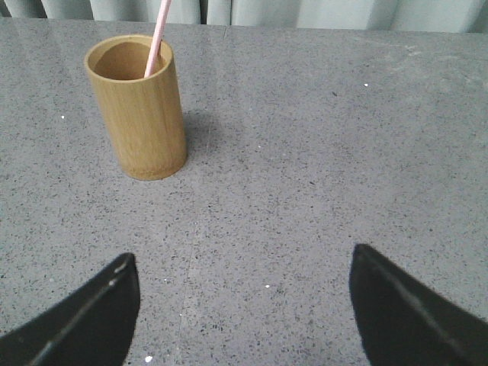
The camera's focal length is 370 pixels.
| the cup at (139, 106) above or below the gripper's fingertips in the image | above |
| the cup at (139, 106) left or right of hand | left |
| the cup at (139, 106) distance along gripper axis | 234 millimeters |
